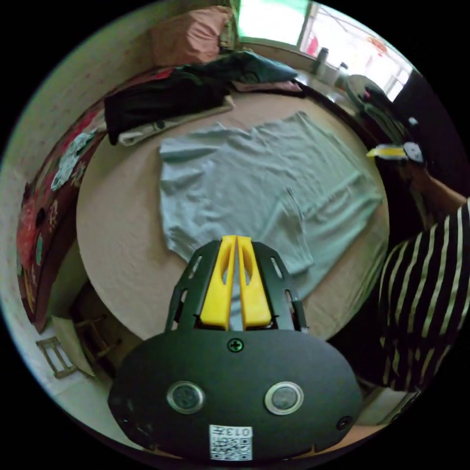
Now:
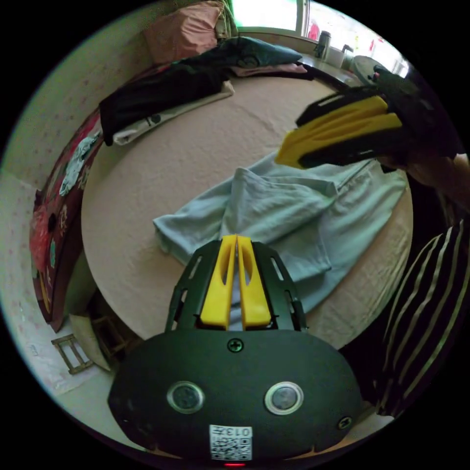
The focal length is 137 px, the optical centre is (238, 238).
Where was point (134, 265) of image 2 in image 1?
[135, 262]
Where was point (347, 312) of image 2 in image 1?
[330, 305]
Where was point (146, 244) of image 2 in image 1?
[148, 242]
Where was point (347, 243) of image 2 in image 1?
[328, 246]
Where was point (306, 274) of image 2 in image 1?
[294, 269]
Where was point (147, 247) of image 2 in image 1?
[149, 245]
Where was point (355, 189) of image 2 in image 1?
[335, 202]
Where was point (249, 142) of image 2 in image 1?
[246, 156]
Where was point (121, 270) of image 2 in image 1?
[120, 267]
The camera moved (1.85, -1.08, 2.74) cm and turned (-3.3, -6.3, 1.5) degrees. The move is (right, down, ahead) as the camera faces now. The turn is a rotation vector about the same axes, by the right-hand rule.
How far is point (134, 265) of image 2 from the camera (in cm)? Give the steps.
Match in image 1: (135, 262)
Lens distortion: too large to triangulate
Depth ≈ 18.9 cm
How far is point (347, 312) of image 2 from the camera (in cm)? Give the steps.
Match in image 1: (330, 305)
Lens distortion: too large to triangulate
Depth ≈ 16.0 cm
